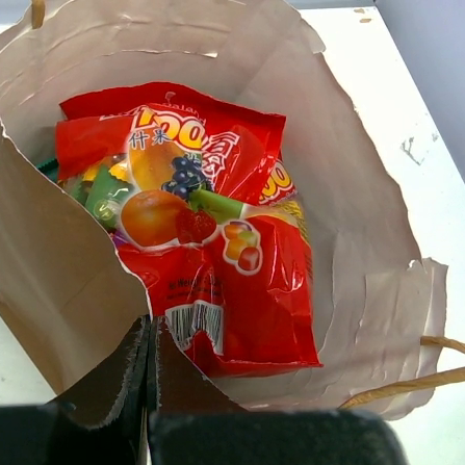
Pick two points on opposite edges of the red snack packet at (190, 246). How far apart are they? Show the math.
Physical size ≈ 15.0 cm
Endpoints: (158, 84), (216, 375)
Size in the image = √((216 - 158)² + (375 - 84)²) = 297 px
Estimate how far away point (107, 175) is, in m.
0.188
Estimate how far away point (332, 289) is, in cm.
24.1
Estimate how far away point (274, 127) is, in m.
0.225
